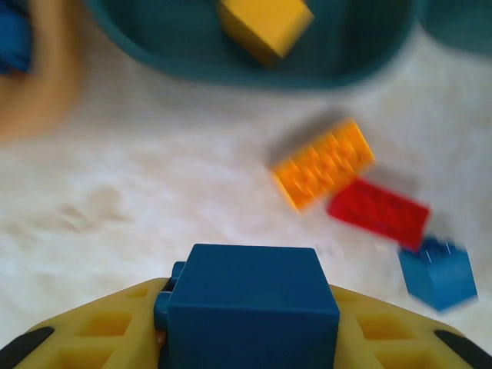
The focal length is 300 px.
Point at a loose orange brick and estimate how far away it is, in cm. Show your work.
Position in the image: (323, 164)
Opposite edges: (284, 193), (364, 139)
Apparent size = √((364 - 284)² + (193 - 139)²) = 97 px
Physical size ≈ 6.3 cm
Depth = focal length × physical size / apparent size = 300 × 6.3 / 97 = 19.5 cm
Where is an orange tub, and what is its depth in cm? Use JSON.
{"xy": [42, 100], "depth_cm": 13.3}
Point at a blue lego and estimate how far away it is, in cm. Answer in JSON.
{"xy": [253, 295], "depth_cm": 7.0}
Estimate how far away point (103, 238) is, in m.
0.20
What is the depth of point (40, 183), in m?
0.19
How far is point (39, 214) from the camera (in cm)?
19.5
